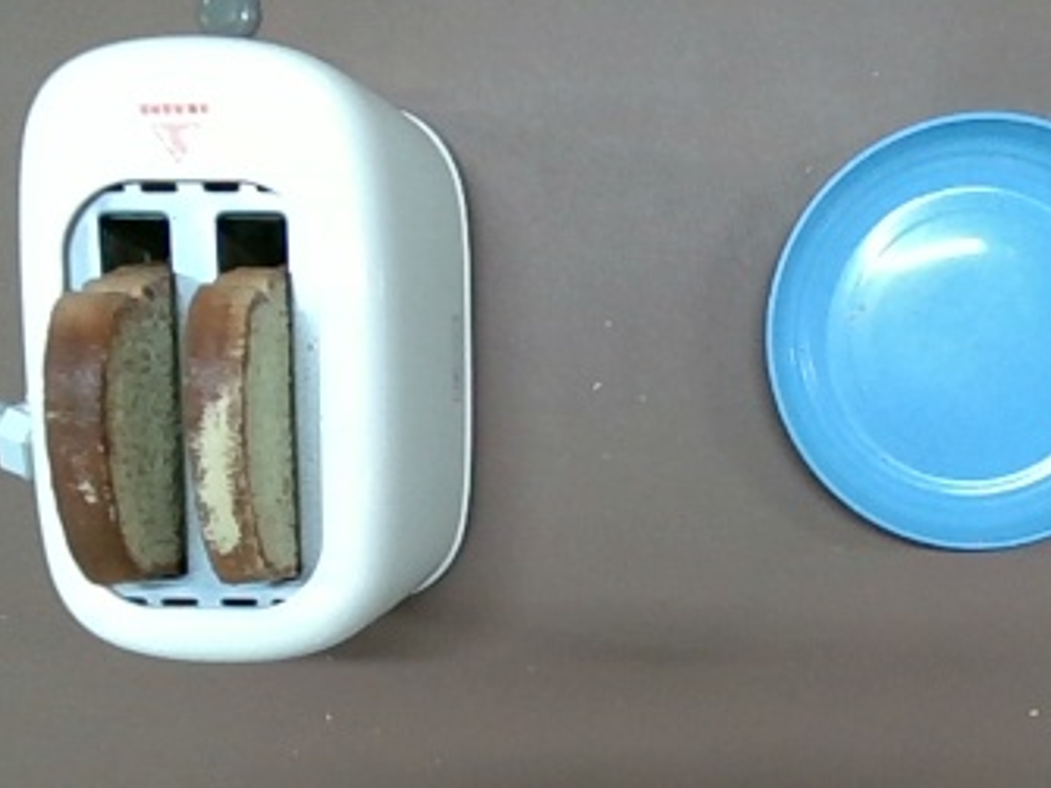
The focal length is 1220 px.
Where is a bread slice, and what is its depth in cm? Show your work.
Position in the image: (108, 353)
Endpoints: (105, 279), (119, 583)
Size in pixels = √((119 − 105)² + (583 − 279)²) = 304 px
Actual size ≈ 9.9 cm
Depth = focal length × actual size ÷ size in pixels = 1220 × 9.9 ÷ 304 = 39.7 cm
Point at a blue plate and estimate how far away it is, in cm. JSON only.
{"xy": [980, 306], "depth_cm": 56.6}
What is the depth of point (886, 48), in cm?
55.7
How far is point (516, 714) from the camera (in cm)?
60.6
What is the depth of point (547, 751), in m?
0.608
